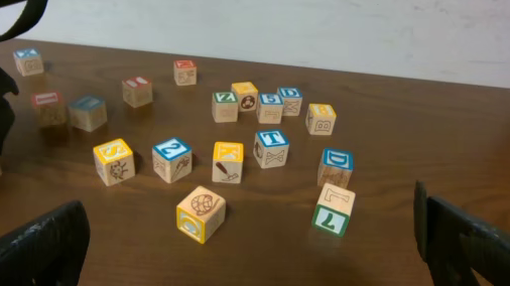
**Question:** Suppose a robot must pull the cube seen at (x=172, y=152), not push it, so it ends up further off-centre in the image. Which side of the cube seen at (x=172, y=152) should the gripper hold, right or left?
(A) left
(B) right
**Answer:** A

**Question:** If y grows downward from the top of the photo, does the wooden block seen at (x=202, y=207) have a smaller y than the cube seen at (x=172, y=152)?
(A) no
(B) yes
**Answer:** A

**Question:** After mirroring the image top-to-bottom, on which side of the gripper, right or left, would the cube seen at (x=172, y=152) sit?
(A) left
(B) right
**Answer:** A

